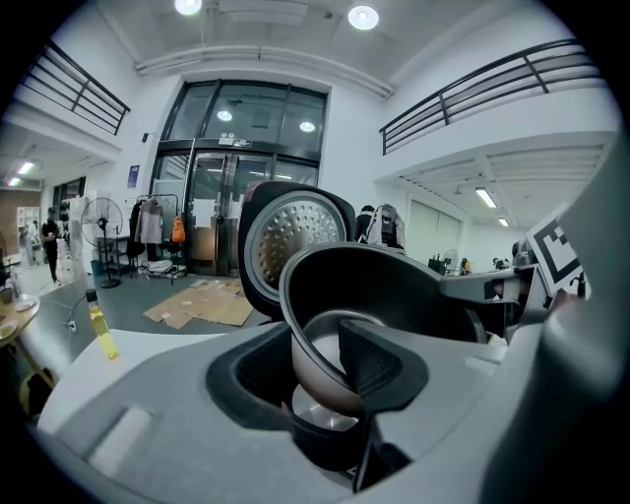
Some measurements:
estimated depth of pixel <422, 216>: 3.47 m
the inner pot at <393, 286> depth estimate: 0.17 m
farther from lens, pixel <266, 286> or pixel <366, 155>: Pixel <366, 155>
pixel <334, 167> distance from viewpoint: 2.61 m
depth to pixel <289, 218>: 0.26 m
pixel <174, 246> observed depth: 1.97 m
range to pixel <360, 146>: 2.65 m
